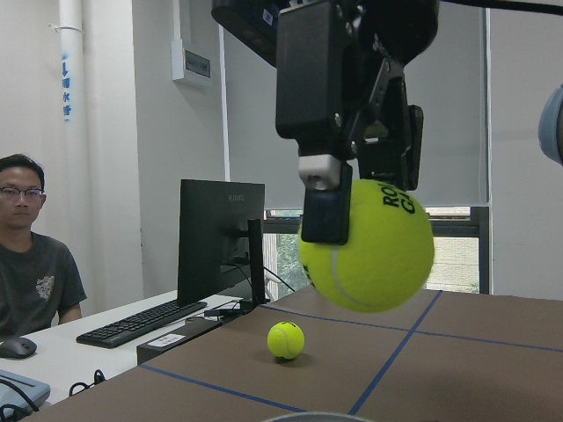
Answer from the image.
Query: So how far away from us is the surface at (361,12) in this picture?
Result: 227 mm.
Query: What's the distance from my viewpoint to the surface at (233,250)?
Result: 1237 mm.
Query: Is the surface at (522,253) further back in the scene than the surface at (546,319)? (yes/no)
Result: Yes.
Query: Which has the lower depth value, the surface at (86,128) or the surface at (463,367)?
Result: The surface at (463,367).
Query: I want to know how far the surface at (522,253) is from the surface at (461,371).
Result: 1738 mm.
